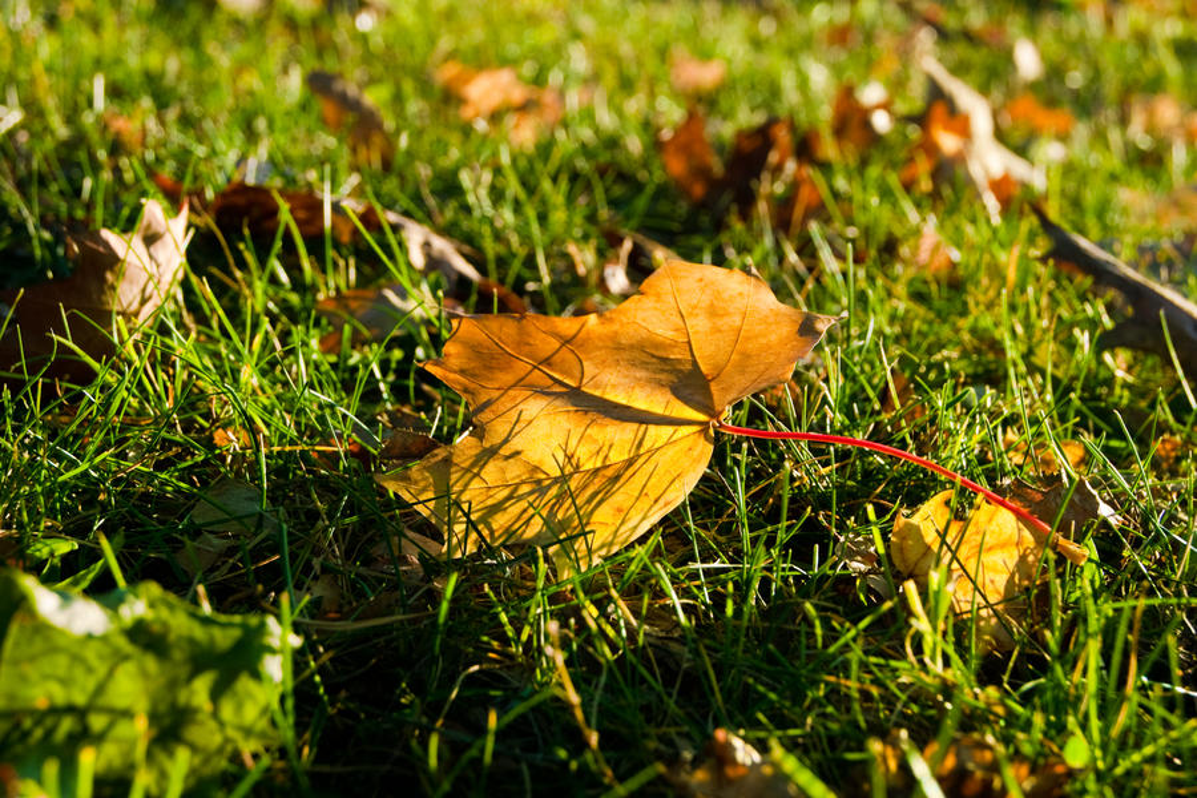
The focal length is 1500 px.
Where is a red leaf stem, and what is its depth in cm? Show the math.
Location: (891, 454)
Edges: (716, 422), (1051, 528)
Size in pixels = sqrt((1051 - 716)^2 + (528 - 422)^2) = 351 px
Physical size: about 9.1 cm
Distance = focal length * physical size / size in pixels = 1500 * 9.1 / 351 = 38.9 cm
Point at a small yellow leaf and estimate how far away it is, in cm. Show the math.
Location: (974, 561)
Edges: (899, 515), (1027, 608)
Size in pixels = sqrt((1027 - 899)^2 + (608 - 515)^2) = 158 px
Physical size: about 4.1 cm
Distance = focal length * physical size / size in pixels = 1500 * 4.1 / 158 = 38.9 cm
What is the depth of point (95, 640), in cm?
31.8
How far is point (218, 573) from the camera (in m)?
0.39
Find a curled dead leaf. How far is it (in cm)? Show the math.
Location: (353, 119)
Edges: (317, 71), (390, 166)
Size in pixels = sqrt((390 - 317)^2 + (166 - 71)^2) = 120 px
Physical size: about 5.3 cm
Distance = focal length * physical size / size in pixels = 1500 * 5.3 / 120 = 66.2 cm
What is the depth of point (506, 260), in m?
0.57
